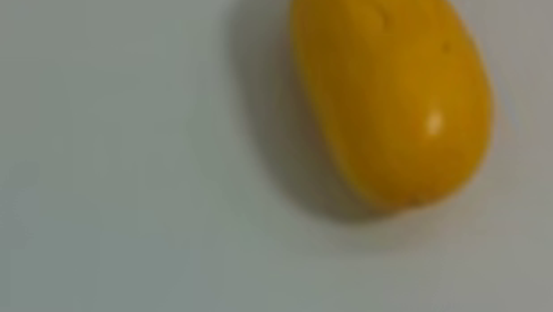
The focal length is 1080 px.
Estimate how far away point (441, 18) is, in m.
0.37
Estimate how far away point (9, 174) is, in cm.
39.9
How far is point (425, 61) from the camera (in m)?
0.36
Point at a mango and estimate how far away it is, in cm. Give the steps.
Pixel: (398, 90)
Edges: (309, 98), (468, 33)
Apparent size = sqrt((468 - 309)^2 + (98 - 33)^2) = 172 px
True size ≈ 5.7 cm
Distance = focal length * true size / apparent size = 1080 * 5.7 / 172 = 35.8 cm
